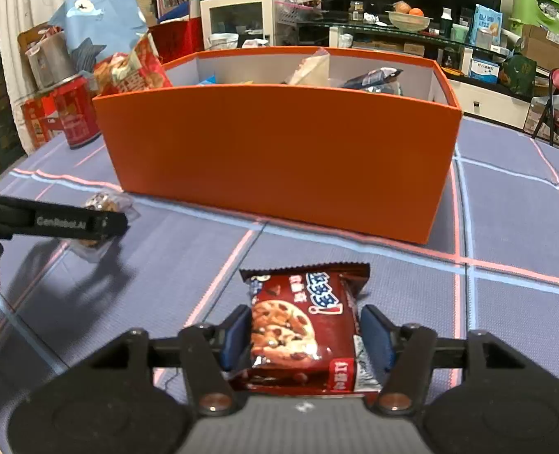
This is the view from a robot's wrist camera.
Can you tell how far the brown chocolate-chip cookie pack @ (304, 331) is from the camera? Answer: Approx. 5.1 in.
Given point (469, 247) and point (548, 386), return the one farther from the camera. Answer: Point (469, 247).
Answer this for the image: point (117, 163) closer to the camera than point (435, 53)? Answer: Yep.
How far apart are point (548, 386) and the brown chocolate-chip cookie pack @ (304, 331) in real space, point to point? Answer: Approx. 4.0 in.
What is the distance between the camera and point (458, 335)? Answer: Approx. 5.8 in.
